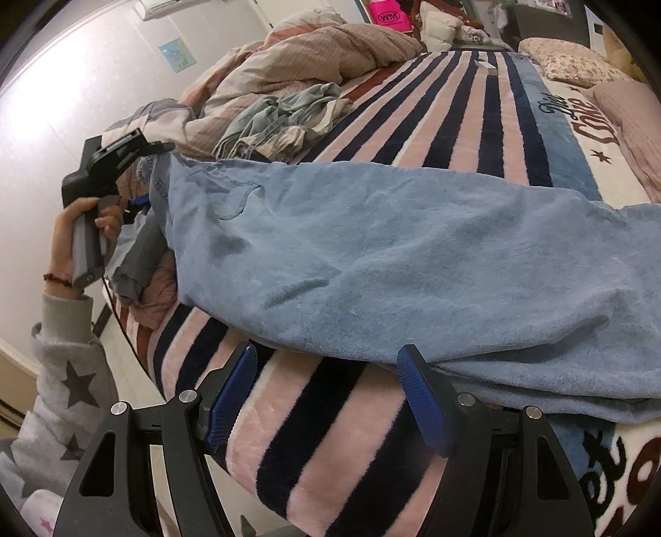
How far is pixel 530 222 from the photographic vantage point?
0.151m

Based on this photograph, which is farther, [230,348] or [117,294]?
[117,294]

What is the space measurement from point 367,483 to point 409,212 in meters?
0.205

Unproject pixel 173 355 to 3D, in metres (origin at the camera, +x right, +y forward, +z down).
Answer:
(-0.171, 0.245, 0.084)

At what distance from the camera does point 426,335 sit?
0.449 ft

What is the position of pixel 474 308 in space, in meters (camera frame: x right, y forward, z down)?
(0.091, 0.134, 0.016)

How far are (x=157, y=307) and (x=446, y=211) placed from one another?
1.136ft

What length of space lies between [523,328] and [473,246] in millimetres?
73

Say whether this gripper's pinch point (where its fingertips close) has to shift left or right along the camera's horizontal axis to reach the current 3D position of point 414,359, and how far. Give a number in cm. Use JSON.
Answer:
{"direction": "right", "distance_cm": 3.7}

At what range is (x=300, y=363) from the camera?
0.595 ft

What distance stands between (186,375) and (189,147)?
0.506 metres

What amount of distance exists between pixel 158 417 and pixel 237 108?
0.673 m

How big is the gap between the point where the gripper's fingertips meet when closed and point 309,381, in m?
0.054

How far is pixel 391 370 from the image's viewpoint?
15.0 centimetres

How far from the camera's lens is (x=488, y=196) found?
0.180 metres

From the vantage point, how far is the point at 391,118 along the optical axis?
0.381 m

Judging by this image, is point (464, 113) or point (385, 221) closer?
point (385, 221)

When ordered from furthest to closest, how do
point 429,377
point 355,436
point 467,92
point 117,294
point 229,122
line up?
point 229,122, point 467,92, point 117,294, point 355,436, point 429,377

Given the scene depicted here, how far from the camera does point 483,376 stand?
11.5 cm

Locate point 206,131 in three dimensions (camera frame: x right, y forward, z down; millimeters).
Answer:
(-278, 480, -357)

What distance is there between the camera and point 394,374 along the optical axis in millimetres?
150

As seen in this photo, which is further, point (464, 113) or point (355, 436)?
point (464, 113)

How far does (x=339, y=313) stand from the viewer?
15.9 cm

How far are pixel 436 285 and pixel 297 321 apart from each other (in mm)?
94

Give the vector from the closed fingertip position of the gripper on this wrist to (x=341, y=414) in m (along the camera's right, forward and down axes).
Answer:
(0.010, 0.018, 0.048)

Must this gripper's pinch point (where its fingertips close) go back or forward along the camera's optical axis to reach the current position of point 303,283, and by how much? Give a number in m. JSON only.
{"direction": "forward", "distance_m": 0.048}

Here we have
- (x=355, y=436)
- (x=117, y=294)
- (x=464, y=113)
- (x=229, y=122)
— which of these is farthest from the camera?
(x=229, y=122)
